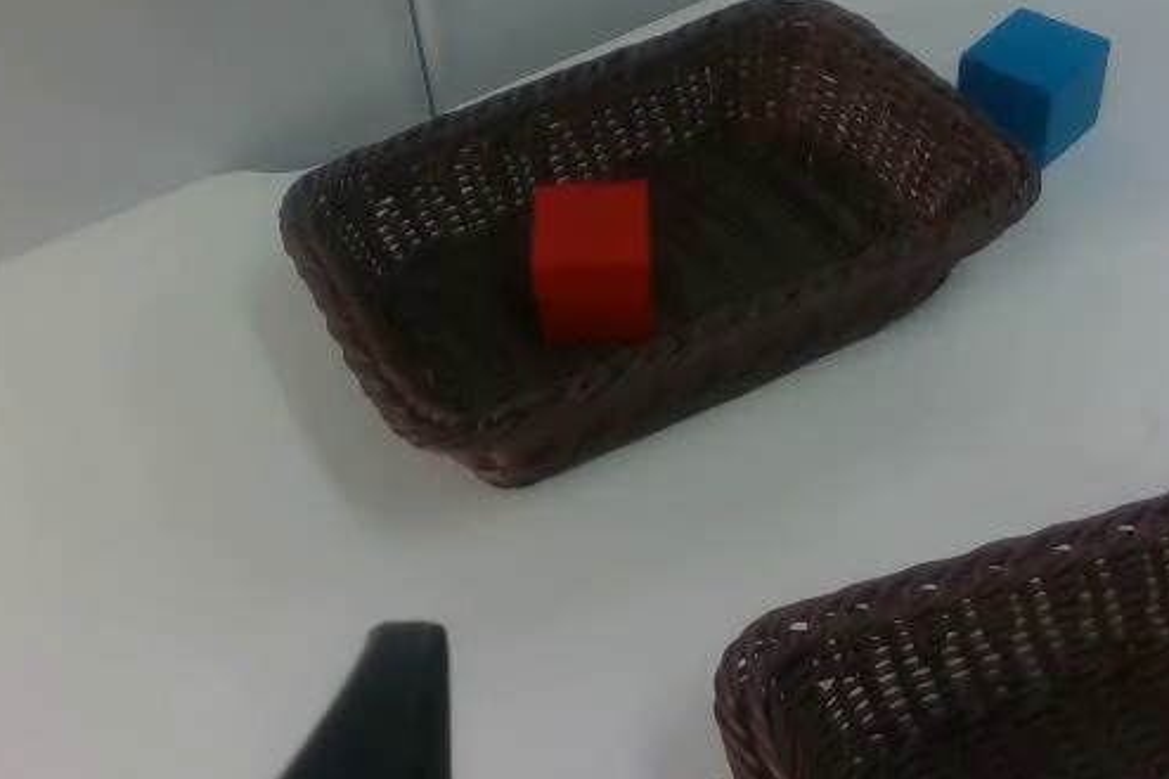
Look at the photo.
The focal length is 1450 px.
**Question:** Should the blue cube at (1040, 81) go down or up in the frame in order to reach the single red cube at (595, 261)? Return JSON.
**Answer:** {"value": "down"}

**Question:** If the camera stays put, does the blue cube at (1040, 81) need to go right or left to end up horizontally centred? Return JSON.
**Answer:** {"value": "left"}

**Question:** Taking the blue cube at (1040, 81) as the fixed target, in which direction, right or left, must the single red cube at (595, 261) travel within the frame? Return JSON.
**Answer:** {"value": "right"}

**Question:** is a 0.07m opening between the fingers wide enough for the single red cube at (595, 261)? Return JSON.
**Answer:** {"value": true}

